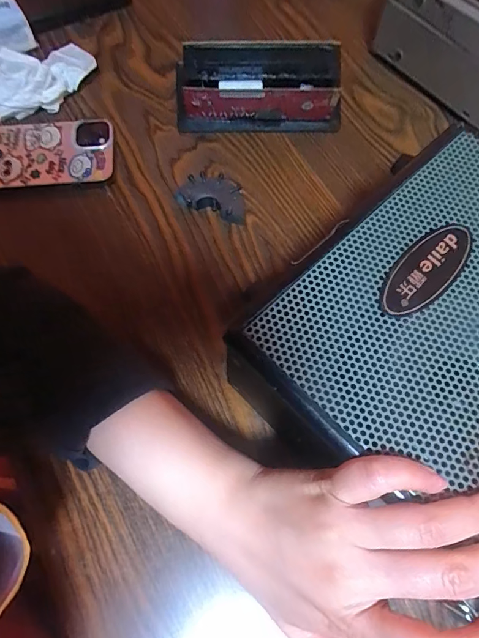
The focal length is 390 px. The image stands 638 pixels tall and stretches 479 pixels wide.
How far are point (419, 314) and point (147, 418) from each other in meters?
0.156

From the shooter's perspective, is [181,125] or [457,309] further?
[181,125]

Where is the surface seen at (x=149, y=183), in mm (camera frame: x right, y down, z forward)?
(-82, -120, 355)

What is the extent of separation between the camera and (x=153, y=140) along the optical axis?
0.371m

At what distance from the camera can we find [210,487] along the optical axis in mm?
195

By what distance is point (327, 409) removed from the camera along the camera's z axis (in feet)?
0.595

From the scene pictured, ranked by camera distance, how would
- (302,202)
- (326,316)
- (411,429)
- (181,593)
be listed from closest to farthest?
(411,429)
(326,316)
(181,593)
(302,202)

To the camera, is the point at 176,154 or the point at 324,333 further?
the point at 176,154

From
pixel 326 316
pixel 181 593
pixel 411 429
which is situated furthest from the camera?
pixel 181 593

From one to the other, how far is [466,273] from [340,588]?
16.7 centimetres

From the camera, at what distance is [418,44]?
36.6 centimetres

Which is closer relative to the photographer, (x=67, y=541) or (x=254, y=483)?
(x=254, y=483)

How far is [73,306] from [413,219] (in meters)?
0.231

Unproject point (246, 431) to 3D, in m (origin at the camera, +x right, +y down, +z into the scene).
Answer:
(0.004, 0.082, 0.271)

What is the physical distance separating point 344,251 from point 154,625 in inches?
9.74

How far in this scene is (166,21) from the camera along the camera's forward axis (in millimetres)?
509

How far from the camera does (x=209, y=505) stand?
7.59 inches

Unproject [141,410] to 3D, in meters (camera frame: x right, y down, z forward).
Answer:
(-0.056, 0.053, 0.214)

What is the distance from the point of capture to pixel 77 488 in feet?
0.825

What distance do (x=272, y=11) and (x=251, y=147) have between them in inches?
7.96

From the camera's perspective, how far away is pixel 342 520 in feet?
0.530

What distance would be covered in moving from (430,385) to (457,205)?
10.8 cm

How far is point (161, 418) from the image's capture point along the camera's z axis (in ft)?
0.708
